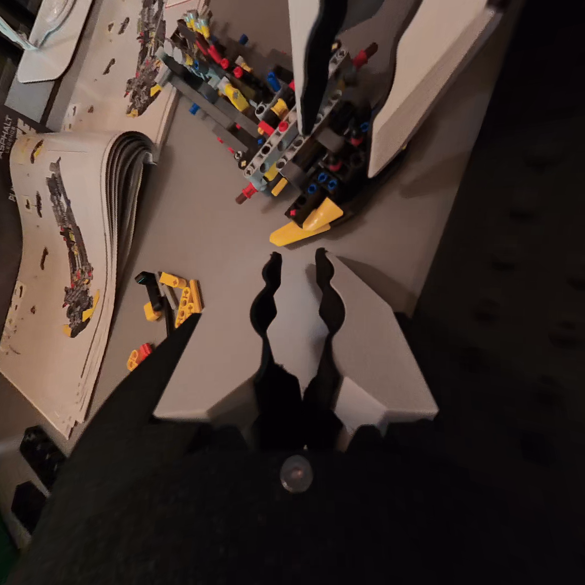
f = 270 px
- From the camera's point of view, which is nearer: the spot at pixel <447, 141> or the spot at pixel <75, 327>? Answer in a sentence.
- Between the spot at pixel <447, 141> and the spot at pixel <75, 327>, the lens is nearest to the spot at pixel <447, 141>.
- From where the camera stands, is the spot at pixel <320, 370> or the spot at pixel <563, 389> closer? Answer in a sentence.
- Looking at the spot at pixel <320, 370> and the spot at pixel <563, 389>, what sits nearer the lens is the spot at pixel <563, 389>.
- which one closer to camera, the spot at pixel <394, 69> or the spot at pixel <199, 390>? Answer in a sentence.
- Of the spot at pixel <394, 69> and the spot at pixel <199, 390>, the lower depth value goes to the spot at pixel <199, 390>.
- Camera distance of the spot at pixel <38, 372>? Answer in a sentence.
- Relative to the camera, the spot at pixel <38, 372> sits at a depth of 11.0 in.
